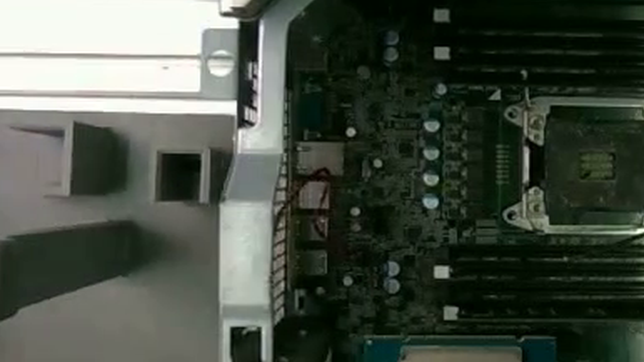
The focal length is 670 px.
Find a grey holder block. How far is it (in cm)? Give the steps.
Location: (92, 152)
Edge pixels: (68, 124), (72, 195)
Span in pixels = √((72 − 68)² + (195 − 124)²) = 71 px
Real span ≈ 3.6 cm
Depth = focal length × real span ÷ span in pixels = 670 × 3.6 ÷ 71 = 34.0 cm
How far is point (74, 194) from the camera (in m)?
0.334
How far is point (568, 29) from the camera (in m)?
0.366
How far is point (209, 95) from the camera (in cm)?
22.6
